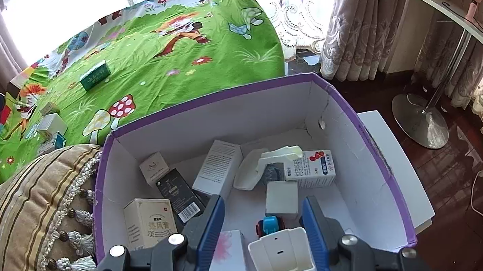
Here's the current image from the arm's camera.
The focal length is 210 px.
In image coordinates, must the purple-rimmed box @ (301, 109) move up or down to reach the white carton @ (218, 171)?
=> Down.
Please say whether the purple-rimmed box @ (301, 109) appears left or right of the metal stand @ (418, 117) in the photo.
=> Left.
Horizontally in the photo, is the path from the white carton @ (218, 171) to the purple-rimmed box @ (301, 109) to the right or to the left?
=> Right.
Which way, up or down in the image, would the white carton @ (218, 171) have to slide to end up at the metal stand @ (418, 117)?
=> Up.
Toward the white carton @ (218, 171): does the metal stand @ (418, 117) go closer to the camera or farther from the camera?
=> Closer.
